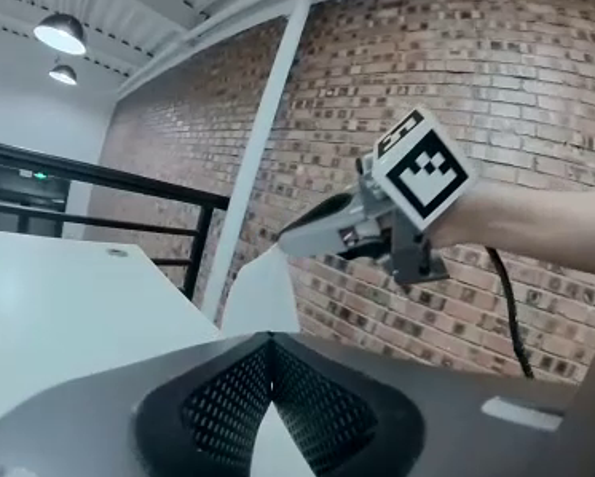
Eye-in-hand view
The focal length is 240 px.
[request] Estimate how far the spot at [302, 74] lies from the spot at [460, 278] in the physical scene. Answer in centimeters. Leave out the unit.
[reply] 127.4
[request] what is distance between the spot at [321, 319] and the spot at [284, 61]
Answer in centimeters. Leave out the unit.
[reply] 129.7
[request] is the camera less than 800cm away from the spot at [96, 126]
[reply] yes
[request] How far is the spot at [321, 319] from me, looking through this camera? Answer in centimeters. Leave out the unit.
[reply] 104.6
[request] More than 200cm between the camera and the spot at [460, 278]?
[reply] no
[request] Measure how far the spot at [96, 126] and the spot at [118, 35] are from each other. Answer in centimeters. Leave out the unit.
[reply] 223.7
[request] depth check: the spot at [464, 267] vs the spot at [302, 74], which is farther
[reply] spot at [302, 74]
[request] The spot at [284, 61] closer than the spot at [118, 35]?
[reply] yes
